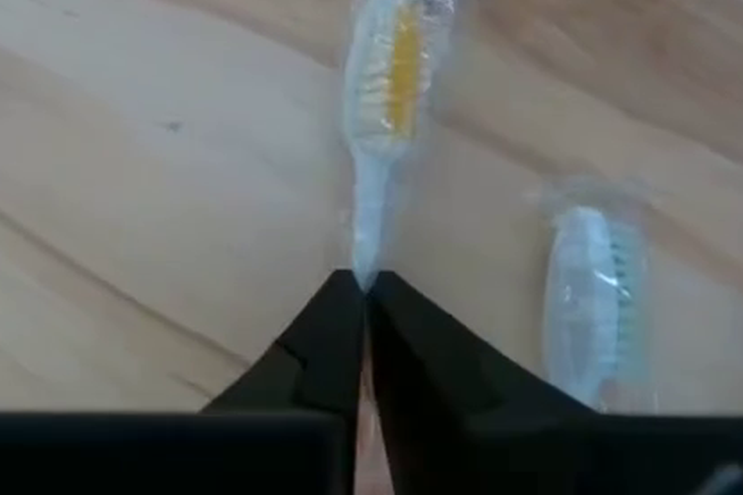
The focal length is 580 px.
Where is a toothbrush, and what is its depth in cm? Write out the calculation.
Location: (592, 311)
Edge pixels: (545, 305), (640, 305)
Size in the image = 640 - 545 = 95 px
Actual size ≈ 1.7 cm
Distance from the camera = focal length × actual size / size in the image = 580 × 1.7 / 95 = 10.4 cm
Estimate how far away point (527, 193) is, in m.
0.11
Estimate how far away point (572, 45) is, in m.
0.12
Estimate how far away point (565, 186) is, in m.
0.11
